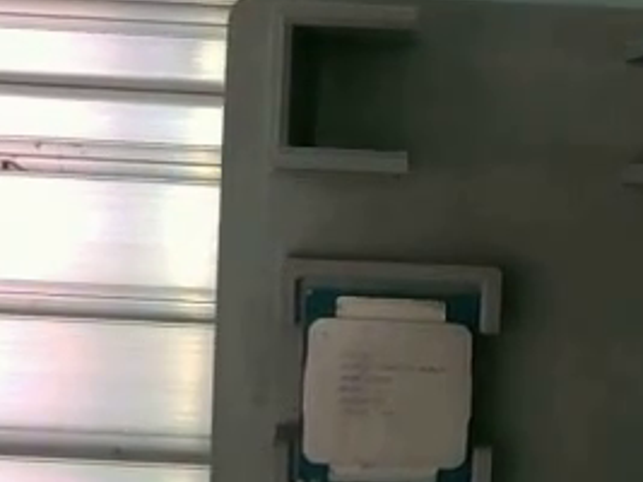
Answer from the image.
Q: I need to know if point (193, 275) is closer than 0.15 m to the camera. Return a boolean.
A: false
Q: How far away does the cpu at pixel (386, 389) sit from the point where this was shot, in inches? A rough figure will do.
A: Approximately 10 in.
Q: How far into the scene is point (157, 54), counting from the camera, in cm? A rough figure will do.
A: It's 26 cm away.
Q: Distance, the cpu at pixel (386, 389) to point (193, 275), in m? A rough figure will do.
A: My estimate is 0.06 m.
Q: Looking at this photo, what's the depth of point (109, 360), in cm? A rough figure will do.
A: 27 cm from the camera.
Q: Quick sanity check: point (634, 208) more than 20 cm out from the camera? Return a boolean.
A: true
